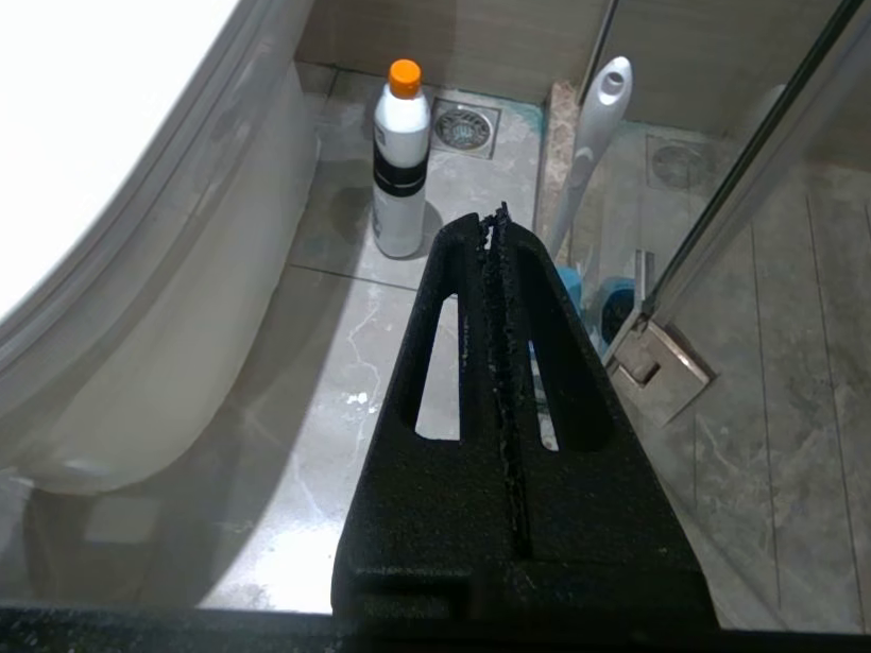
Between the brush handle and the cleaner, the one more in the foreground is the brush handle.
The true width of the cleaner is 2 inches.
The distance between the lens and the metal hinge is 19 inches.
